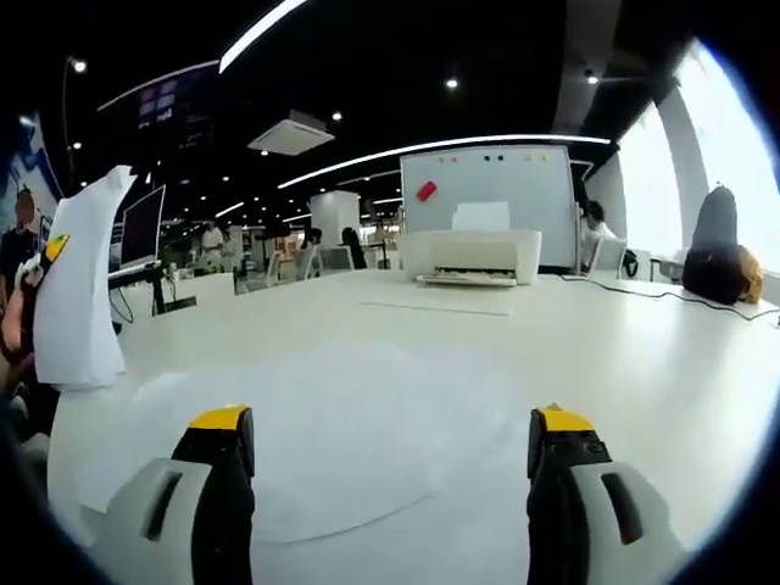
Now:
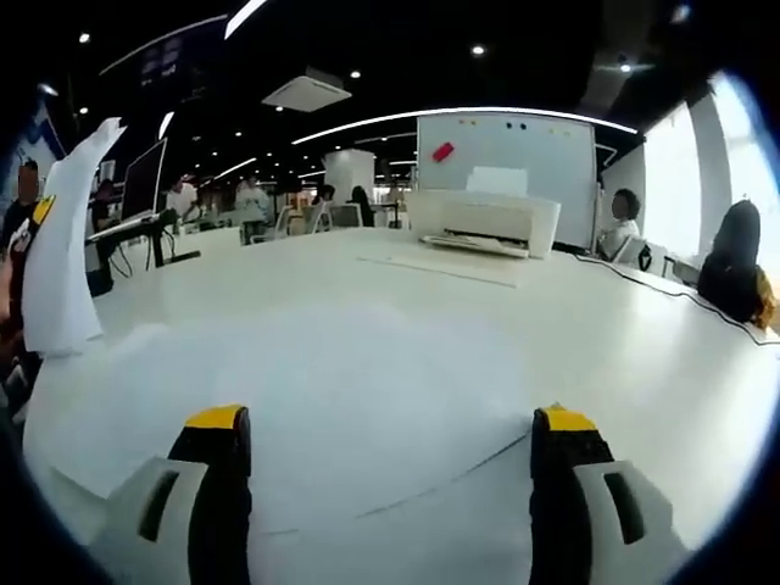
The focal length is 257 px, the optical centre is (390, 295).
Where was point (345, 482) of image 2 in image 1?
[396, 477]
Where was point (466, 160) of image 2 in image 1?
[449, 198]
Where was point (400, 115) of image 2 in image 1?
[381, 154]
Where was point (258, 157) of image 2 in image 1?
[246, 202]
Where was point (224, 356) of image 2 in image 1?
[262, 395]
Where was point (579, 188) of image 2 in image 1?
[559, 210]
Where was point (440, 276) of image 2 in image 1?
[438, 312]
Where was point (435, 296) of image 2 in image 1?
[437, 331]
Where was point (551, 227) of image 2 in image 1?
[535, 253]
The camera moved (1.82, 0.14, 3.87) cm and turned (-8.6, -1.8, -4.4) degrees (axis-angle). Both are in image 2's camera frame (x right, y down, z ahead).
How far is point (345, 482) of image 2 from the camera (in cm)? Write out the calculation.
Same point in image 1: (396, 477)
Lens distortion: too large to triangulate
Estimated depth ≈ 8.3 cm
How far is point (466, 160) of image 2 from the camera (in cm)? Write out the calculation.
Same point in image 1: (449, 198)
Lens distortion: too large to triangulate
Estimated depth ≈ 104.7 cm
